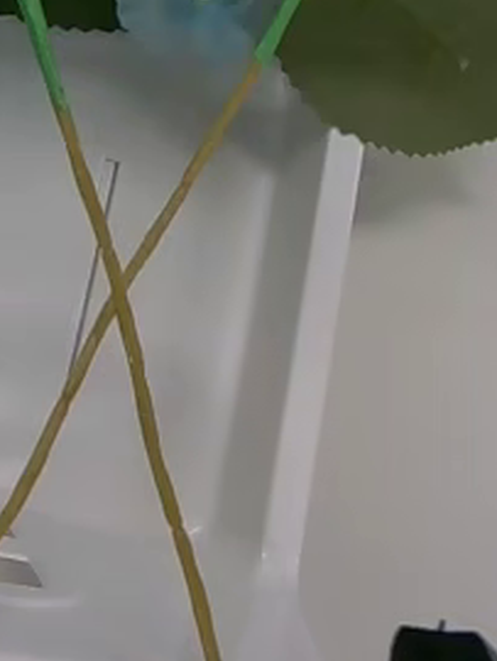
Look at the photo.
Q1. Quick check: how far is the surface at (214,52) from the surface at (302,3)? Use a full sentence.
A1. In the real scene, the surface at (214,52) and the surface at (302,3) are separated by 37 mm, point to point.

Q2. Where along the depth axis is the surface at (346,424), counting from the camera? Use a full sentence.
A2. The surface at (346,424) appears at a camera distance of 334 mm.

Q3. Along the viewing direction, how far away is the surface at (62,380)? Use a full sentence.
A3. The camera depth at the surface at (62,380) is 288 mm.

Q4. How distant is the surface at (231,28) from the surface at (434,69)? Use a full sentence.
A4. Measured point to point, the surface at (434,69) and the surface at (231,28) are 63 mm apart.

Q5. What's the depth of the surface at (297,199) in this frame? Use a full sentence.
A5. The camera is separated from the surface at (297,199) by 304 mm.

